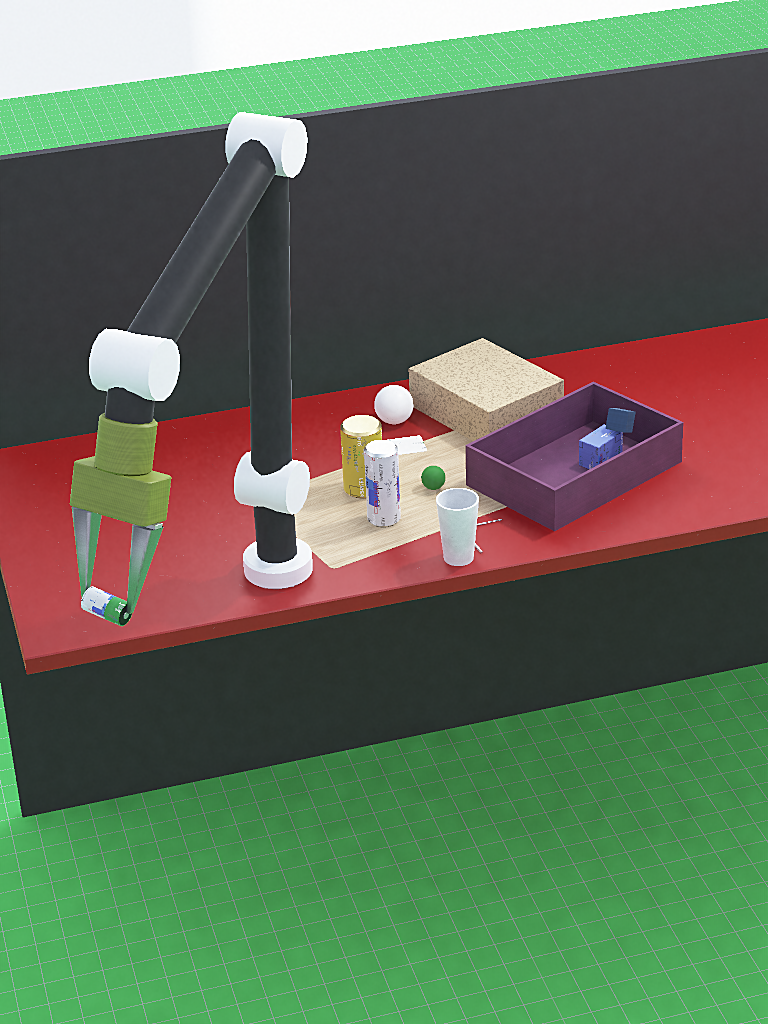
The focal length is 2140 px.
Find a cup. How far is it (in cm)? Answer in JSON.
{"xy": [458, 524], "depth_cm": 323.2}
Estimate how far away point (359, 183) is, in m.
3.731
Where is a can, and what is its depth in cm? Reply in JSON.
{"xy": [382, 483], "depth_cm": 333.5}
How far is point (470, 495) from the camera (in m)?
3.264
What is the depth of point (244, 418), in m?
3.700
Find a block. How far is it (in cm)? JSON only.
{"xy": [620, 420], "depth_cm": 348.8}
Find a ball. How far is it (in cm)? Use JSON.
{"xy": [393, 404], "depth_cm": 362.0}
